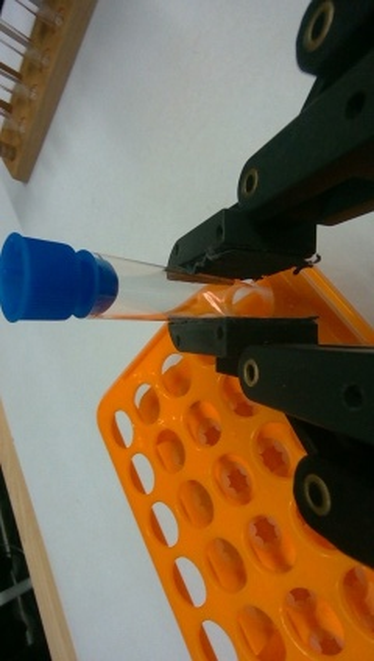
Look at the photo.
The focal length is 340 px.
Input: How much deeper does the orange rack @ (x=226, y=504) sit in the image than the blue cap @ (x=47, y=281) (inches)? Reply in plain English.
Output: The depth of the orange rack @ (x=226, y=504) exceeds that of the blue cap @ (x=47, y=281) by 2.7 in.
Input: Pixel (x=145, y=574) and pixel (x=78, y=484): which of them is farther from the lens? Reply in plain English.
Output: Given pixel (x=145, y=574) and pixel (x=78, y=484), the farther one from the lens is pixel (x=78, y=484).
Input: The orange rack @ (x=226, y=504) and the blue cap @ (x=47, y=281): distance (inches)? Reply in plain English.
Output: distance from the orange rack @ (x=226, y=504) to the blue cap @ (x=47, y=281) is roughly 4.2 in
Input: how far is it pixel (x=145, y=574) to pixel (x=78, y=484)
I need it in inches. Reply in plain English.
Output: From pixel (x=145, y=574) to pixel (x=78, y=484) it is 3.4 in.
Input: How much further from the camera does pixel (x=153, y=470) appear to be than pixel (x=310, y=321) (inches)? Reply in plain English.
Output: How much farther pixel (x=153, y=470) is than pixel (x=310, y=321) from the camera: 2.6 in.
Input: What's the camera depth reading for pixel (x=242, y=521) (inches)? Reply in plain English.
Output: From where the picture was taken, pixel (x=242, y=521) is about 4.6 in away.
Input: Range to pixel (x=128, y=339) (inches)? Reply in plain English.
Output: Measured from the camera, pixel (x=128, y=339) is 9.2 in away.
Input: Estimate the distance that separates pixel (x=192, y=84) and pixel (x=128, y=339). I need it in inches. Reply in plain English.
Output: Taking depth into account, pixel (x=192, y=84) and pixel (x=128, y=339) are 6.4 in apart.
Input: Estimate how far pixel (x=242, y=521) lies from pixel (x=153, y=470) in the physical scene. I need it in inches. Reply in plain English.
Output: The estimated distance from pixel (x=242, y=521) to pixel (x=153, y=470) is 1.9 in.
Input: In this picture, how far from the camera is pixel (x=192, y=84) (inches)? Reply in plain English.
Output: Seen from the camera, pixel (x=192, y=84) lies at a depth of 7.9 in.
